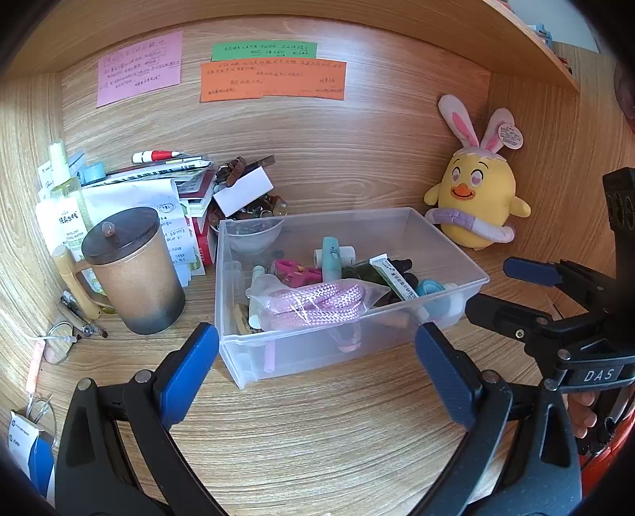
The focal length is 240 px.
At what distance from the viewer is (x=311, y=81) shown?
0.284 m

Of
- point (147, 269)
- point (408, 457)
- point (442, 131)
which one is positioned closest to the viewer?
point (408, 457)

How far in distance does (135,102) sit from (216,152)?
0.161 m

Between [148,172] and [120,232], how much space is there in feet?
0.284

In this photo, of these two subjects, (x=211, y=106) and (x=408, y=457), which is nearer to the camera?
(x=408, y=457)

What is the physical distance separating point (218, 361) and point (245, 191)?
0.200 meters

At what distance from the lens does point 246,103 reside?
0.925 feet

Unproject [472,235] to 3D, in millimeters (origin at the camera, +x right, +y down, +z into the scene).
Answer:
(246, -34, 332)

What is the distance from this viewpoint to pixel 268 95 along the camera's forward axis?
283 millimetres

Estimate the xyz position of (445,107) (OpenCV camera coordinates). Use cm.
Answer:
(22.5, -26.4, 32.6)

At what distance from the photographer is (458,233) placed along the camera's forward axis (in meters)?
0.354

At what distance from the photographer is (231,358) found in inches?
6.04

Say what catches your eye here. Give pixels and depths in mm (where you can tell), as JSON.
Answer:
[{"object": "yellow plush chick", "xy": [476, 199], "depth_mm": 318}, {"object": "clear plastic bin", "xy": [468, 264]}, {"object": "bag", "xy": [318, 304], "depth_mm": 145}, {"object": "brown lidded mug", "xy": [133, 270], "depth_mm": 167}, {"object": "small mirror", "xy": [58, 351]}]

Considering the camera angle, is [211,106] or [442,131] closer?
[211,106]

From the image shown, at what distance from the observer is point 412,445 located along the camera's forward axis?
5.71 inches

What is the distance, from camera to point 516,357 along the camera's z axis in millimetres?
203

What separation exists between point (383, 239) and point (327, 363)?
0.200 meters

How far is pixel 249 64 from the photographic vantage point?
246 millimetres
